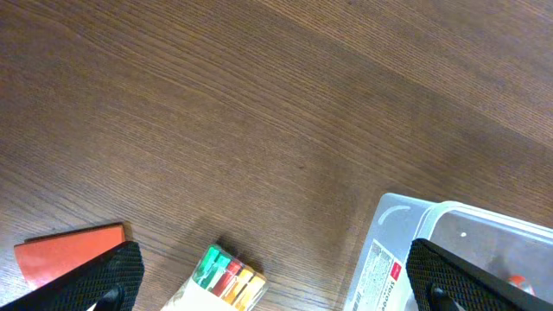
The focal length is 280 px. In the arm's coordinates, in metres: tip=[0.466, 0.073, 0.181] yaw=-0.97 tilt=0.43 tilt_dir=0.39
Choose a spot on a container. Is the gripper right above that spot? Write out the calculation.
Container: at (502, 243)
Where the gripper would land: (258, 182)
Error right in the picture ≈ 0.276 m
Error up in the picture ≈ -0.071 m
Picture right, in the arm's axes = (cos(yaw), sin(yaw)) = (cos(-0.97), sin(-0.97)) = (0.565, -0.825)
Picture up, in the arm's axes = (-sin(yaw), cos(yaw)) = (0.825, 0.565)
Move = error right × picture right + error up × picture up = 0.276 × (0.565, -0.825) + (-0.071) × (0.825, 0.565) = (0.097, -0.268) m
Target = tip + move = (0.466, 0.073) + (0.097, -0.268) = (0.563, -0.195) m
Length of the move = √(0.097² + (-0.268)²) = 0.285 m
Lined up (within 0.02 m)? 0.285 ≥ 0.02, so no
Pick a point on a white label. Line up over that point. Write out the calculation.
White label: at (375, 292)
Where the gripper would land: (258, 182)
Error right in the picture ≈ 0.098 m
Error up in the picture ≈ -0.087 m
Picture right, in the arm's axes = (cos(yaw), sin(yaw)) = (cos(-0.97), sin(-0.97)) = (0.565, -0.825)
Picture up, in the arm's axes = (-sin(yaw), cos(yaw)) = (0.825, 0.565)
Move = error right × picture right + error up × picture up = 0.098 × (0.565, -0.825) + (-0.087) × (0.825, 0.565) = (-0.016, -0.130) m
Target = tip + move = (0.466, 0.073) + (-0.016, -0.130) = (0.450, -0.057) m
Length of the move = √((-0.016)² + (-0.130)²) = 0.131 m
Lined up to begin with (within 0.02 m)? 0.131 ≥ 0.02, so no
